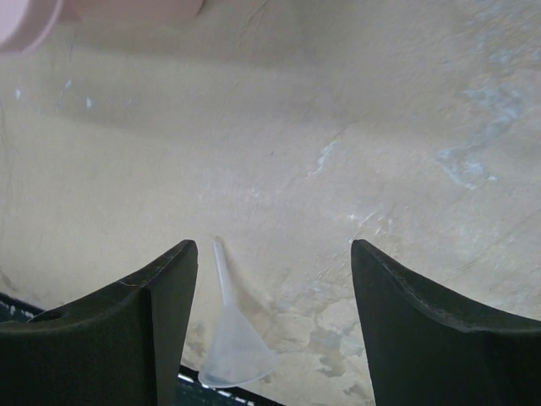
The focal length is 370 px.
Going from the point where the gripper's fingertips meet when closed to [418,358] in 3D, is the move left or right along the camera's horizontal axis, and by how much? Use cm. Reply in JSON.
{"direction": "right", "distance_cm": 3.1}

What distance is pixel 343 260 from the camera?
0.261m

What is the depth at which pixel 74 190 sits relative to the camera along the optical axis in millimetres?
321

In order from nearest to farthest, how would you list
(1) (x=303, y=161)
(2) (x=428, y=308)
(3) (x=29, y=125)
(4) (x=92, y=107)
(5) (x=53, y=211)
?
1. (2) (x=428, y=308)
2. (1) (x=303, y=161)
3. (4) (x=92, y=107)
4. (3) (x=29, y=125)
5. (5) (x=53, y=211)

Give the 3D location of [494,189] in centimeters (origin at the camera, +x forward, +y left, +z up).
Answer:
(21.5, -13.4, 0.8)

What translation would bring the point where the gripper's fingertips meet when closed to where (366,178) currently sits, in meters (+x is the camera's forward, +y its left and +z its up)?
(0.088, -0.061, 0.033)

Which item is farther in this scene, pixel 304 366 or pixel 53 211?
pixel 53 211

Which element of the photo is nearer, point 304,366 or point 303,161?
point 303,161

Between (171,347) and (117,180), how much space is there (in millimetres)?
222

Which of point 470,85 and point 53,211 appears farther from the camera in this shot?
point 53,211

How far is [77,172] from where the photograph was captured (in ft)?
1.027

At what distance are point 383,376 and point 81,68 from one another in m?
0.289

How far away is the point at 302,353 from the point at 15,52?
0.273 m

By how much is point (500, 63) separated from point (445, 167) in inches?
2.45

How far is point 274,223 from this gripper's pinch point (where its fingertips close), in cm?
12.0

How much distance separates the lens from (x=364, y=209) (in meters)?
0.244

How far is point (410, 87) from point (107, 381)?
0.207 m

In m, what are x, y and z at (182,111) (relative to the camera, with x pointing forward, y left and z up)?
(0.263, 0.063, 0.065)

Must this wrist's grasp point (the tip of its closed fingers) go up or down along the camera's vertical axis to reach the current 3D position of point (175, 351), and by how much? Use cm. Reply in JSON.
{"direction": "down", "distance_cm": 3.0}

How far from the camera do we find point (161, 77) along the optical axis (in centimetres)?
26.0

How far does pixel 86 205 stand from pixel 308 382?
9.65 inches

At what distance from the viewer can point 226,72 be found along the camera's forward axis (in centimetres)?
24.4

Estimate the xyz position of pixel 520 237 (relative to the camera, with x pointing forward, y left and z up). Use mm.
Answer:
(218, -152, -21)

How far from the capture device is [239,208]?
10.80 inches

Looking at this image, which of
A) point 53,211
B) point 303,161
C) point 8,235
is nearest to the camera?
point 303,161

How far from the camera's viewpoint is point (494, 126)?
0.204 metres

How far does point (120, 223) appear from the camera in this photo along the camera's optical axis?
12.48 inches
